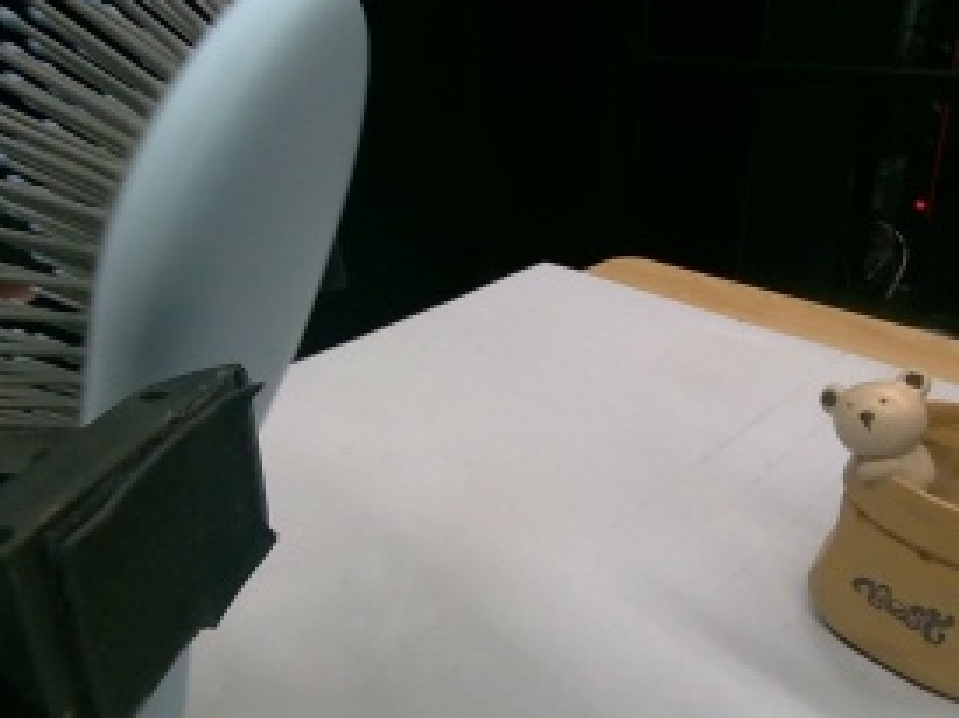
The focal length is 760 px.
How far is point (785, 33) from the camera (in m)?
1.389
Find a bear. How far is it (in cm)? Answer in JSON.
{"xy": [876, 411], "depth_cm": 23.5}
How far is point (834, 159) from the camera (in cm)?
153.9
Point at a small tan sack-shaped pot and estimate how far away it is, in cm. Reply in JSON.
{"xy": [929, 593], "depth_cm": 23.9}
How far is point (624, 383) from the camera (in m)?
0.460
